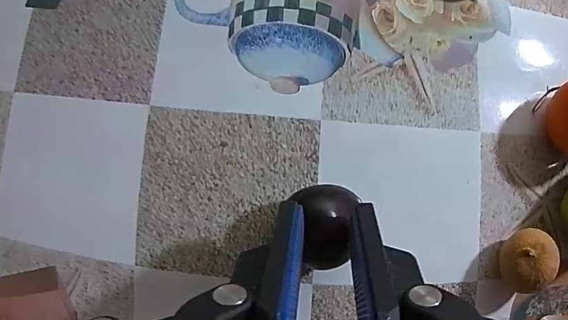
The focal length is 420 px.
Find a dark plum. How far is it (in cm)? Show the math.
Position in the image: (327, 224)
Edges: (314, 184), (344, 264)
Span in the image = sqrt((344 - 314)^2 + (264 - 184)^2) = 85 px
Actual span: about 2.8 cm
Distance from the camera = focal length * actual span / span in the image = 420 * 2.8 / 85 = 13.8 cm
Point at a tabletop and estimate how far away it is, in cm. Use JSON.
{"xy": [74, 168], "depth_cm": 14.4}
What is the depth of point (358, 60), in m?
0.167
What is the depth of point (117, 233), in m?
0.140
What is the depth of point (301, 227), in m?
0.113
